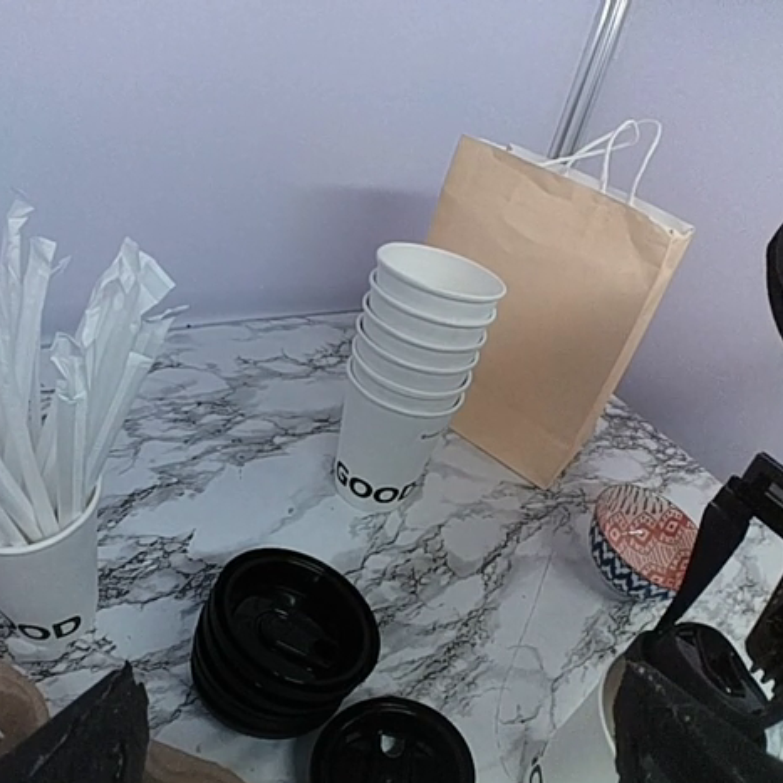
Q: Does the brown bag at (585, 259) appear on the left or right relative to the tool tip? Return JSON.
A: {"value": "right"}
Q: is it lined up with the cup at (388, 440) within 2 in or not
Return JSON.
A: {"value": false}
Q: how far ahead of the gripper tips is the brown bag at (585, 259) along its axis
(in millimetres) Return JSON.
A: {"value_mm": 379}
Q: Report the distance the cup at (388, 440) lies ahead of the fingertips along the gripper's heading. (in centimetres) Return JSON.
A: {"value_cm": 28.8}
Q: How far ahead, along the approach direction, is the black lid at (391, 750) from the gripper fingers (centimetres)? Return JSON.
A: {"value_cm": 11.5}
